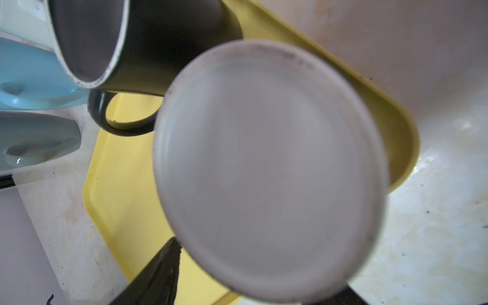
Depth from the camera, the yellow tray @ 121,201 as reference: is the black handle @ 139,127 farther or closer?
closer
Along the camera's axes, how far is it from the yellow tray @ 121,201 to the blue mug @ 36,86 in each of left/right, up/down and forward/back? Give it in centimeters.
5.4cm left; 15.4cm up; 7.4cm back
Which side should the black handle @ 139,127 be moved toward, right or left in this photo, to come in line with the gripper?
right
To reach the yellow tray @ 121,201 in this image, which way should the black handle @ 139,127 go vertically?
down
